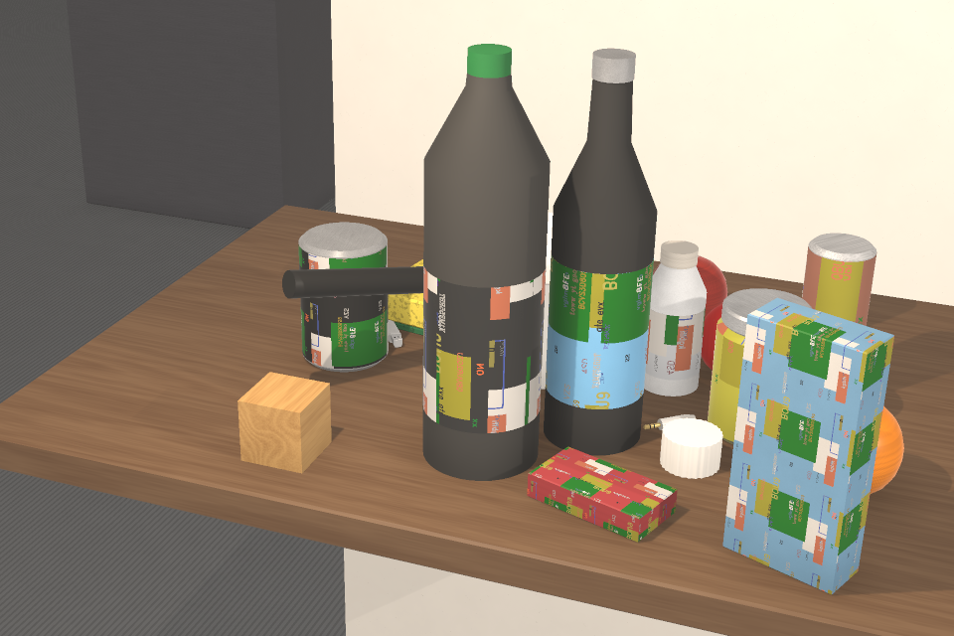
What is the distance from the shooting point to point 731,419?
1097 mm

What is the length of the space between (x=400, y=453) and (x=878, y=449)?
35.0 centimetres

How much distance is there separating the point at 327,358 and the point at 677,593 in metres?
0.396

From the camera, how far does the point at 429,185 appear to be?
0.985 m

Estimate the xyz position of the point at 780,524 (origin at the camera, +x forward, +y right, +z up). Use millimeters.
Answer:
(943, 200, -136)

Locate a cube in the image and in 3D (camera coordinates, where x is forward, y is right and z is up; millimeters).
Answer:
(284, 421), at (1047, -140, -76)

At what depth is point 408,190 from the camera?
168.9cm

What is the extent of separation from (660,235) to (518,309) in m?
0.628

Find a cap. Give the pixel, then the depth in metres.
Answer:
[691,448], 1.053 metres

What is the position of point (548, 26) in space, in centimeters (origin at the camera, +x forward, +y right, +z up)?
(155.1, 7.7, 31.6)

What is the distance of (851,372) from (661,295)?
0.970 feet

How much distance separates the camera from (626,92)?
1.000 metres

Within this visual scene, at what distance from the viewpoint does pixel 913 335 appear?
1.299 metres

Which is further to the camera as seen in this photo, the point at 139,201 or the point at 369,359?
the point at 139,201

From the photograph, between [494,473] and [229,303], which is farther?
[229,303]

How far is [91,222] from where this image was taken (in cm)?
395.7

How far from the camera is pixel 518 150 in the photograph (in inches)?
37.99

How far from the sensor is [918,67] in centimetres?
143.4

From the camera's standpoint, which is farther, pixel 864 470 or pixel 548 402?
pixel 548 402
